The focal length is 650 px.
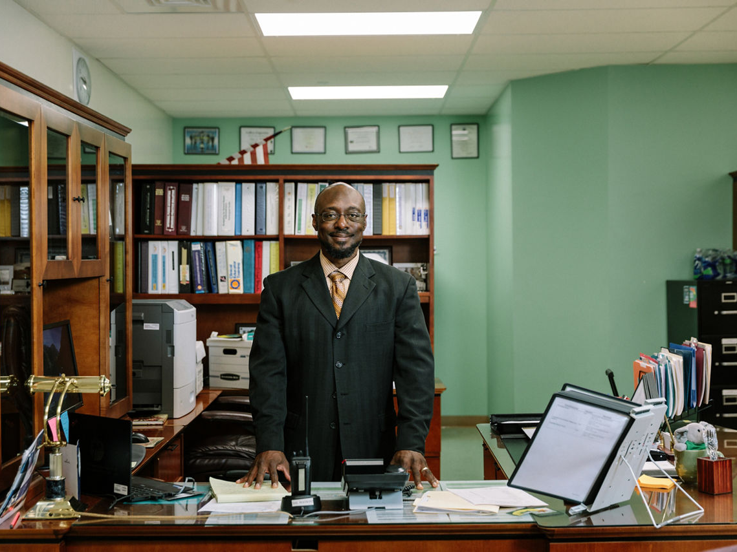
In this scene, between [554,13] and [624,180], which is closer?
[554,13]

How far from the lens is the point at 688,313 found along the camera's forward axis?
425 centimetres

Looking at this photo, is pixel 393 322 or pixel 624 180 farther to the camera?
pixel 624 180

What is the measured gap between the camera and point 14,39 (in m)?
3.14

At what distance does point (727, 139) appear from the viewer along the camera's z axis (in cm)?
451

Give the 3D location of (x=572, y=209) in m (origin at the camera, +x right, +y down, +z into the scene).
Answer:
(1.45, -0.47, 4.63)

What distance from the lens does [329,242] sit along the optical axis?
6.76 ft

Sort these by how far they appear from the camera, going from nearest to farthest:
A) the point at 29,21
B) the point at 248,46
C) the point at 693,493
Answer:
the point at 693,493 → the point at 29,21 → the point at 248,46

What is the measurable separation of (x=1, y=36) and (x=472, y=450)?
4173 mm

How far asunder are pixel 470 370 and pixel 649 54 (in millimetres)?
2911

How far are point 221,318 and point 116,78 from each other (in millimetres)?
1814

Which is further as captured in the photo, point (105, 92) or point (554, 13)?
point (105, 92)

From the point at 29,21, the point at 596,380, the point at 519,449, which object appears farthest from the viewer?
the point at 596,380

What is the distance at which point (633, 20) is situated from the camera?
358 centimetres

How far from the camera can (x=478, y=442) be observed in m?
5.37

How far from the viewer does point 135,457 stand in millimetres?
2443

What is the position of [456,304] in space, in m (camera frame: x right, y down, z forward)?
(0.78, 0.26, 5.79)

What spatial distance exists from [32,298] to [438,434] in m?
2.55

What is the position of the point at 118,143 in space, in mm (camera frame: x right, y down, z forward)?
(-1047, -556, 2701)

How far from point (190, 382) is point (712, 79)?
3994mm

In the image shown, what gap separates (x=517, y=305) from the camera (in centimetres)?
476

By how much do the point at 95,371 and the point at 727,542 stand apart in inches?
84.6

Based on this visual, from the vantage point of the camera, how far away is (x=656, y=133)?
451 centimetres
